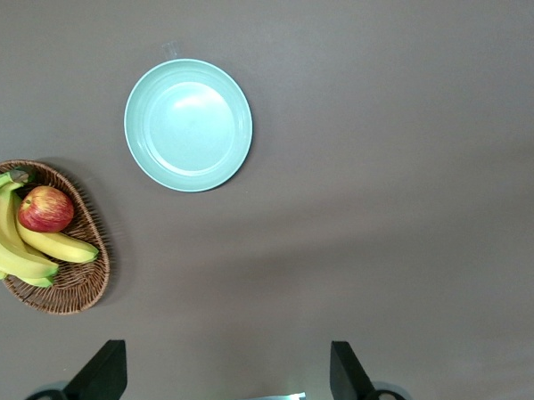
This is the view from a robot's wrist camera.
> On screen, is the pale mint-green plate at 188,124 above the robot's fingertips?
Yep.
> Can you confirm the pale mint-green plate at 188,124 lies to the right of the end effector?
Nope.
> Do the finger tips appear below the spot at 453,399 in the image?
Nope.
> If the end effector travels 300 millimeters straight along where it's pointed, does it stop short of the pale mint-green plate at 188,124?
Yep.
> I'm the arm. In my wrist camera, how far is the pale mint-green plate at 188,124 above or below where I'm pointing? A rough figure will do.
Up 175 millimeters.
